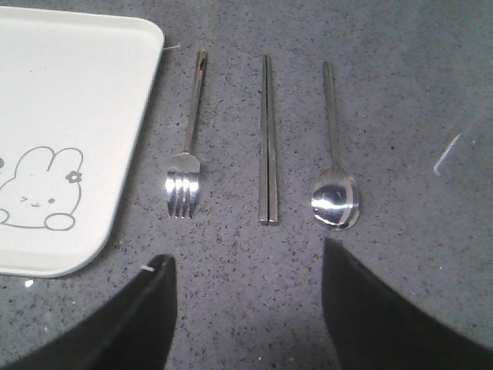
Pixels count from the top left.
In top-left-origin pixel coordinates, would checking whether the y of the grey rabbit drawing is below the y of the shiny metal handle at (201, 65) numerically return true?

no

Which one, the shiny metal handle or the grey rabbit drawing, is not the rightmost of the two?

the grey rabbit drawing

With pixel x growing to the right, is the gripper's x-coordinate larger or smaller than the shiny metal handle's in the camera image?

larger

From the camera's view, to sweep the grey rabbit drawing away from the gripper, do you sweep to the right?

no

